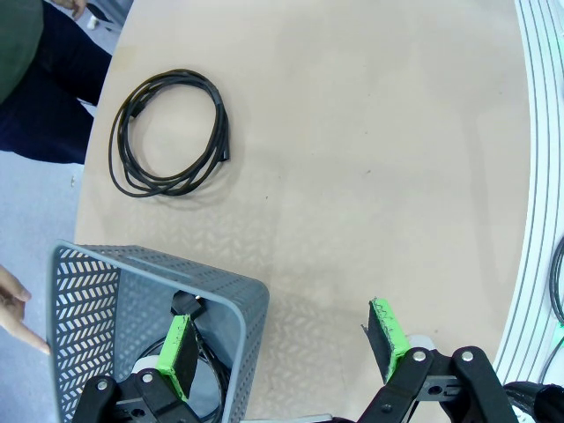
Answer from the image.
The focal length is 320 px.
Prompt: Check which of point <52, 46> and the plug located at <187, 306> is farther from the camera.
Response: point <52, 46>

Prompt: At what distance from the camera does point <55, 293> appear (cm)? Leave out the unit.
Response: 27.3

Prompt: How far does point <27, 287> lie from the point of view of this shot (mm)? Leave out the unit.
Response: 1450

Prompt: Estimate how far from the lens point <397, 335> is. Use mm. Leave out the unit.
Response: 103

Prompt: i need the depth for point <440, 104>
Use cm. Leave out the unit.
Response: 32.4

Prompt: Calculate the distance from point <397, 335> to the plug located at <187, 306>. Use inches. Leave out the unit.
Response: 10.8

